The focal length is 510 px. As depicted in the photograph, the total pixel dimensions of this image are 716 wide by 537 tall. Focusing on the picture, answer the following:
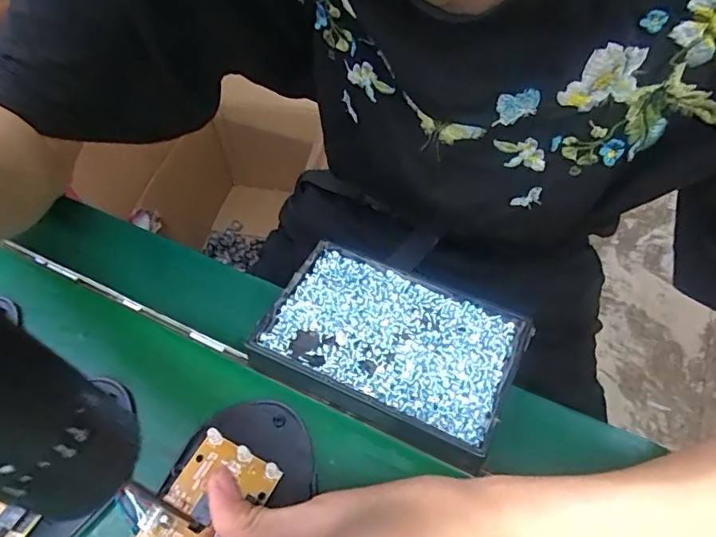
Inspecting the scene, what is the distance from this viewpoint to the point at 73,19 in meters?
0.268

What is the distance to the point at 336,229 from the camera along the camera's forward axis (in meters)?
0.471

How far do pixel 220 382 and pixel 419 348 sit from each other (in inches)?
4.29

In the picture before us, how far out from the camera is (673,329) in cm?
108.6

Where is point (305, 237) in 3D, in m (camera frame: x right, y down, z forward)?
(-0.050, -0.029, 0.486)

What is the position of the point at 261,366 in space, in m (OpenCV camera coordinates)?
(-0.054, 0.055, 0.286)

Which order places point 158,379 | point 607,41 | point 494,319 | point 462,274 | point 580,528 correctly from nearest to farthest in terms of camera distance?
1. point 580,528
2. point 607,41
3. point 158,379
4. point 494,319
5. point 462,274

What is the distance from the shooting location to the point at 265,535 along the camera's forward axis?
19.6 cm

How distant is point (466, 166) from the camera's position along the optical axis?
32.2 centimetres

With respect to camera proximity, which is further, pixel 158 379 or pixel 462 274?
pixel 462 274

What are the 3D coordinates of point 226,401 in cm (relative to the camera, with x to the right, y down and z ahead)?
(-7.0, 7.0, 27.0)

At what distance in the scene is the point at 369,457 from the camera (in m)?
0.260

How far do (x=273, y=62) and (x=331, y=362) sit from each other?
22.9cm

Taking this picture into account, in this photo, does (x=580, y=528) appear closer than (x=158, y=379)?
Yes

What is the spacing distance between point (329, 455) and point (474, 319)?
0.110 metres

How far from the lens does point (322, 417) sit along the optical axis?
0.274m

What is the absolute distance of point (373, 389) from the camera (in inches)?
10.46

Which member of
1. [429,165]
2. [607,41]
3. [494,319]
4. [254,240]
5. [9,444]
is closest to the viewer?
[9,444]

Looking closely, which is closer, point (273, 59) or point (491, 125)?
point (491, 125)

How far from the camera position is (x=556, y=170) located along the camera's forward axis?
298 mm

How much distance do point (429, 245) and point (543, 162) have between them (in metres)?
0.136

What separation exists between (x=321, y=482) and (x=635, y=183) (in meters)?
0.236

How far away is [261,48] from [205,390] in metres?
0.237
